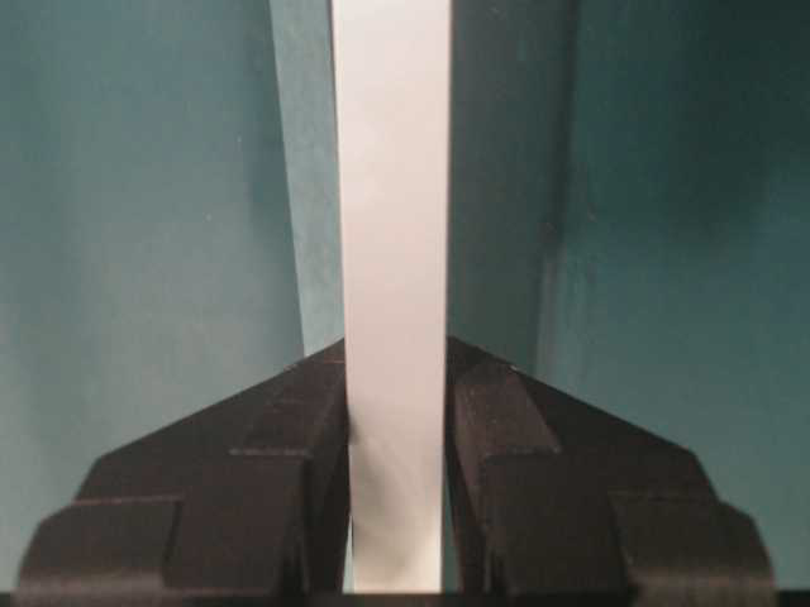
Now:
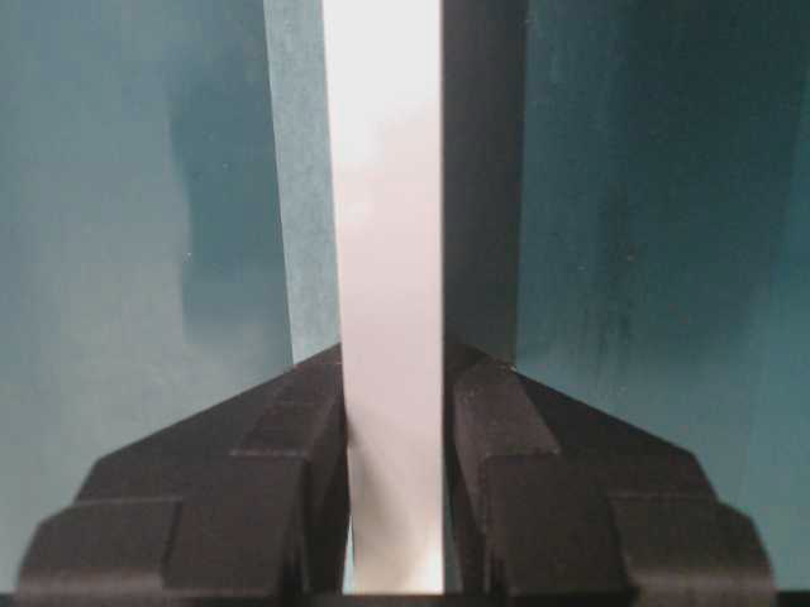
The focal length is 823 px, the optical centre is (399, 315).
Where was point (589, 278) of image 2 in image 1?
[561, 238]
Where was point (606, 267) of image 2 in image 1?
[577, 228]
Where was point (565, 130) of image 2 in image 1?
[537, 106]
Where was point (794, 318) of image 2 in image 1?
[745, 271]
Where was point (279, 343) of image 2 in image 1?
[287, 299]
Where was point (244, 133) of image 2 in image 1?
[254, 112]
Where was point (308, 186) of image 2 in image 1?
[311, 159]
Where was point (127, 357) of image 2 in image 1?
[152, 313]
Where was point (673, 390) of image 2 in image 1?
[639, 337]
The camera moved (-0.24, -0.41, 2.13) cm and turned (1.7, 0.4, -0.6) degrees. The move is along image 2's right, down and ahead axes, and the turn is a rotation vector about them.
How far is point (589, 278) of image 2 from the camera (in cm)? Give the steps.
Match in image 1: (561, 238)
Lens distortion: small
Corrected for the turn = (561, 238) rotated by (-1.7, -0.4, 0.6) degrees = (555, 264)
Parallax in x = 555 − 589 = -34 px
Pixels from centre = 555 − 399 = 156 px
Depth = (focal length × move right − pixels from centre × move ahead) / parallax = (823 × (-0.24) − 156 × 2.13) / (-34) = (-197.52 − 332.28) / (-34) = -529.8 / (-34) = 15.6 cm
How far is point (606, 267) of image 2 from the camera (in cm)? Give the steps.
Match in image 1: (577, 228)
Lens distortion: small
Corrected for the turn = (577, 228) rotated by (-1.7, -0.4, 0.6) degrees = (571, 255)
Parallax in x = 571 − 606 = -35 px
Pixels from centre = 571 − 399 = 172 px
Depth = (focal length × move right − pixels from centre × move ahead) / parallax = (823 × (-0.24) − 172 × 2.13) / (-35) = (-197.52 − 366.36) / (-35) = -563.88 / (-35) = 16.1 cm
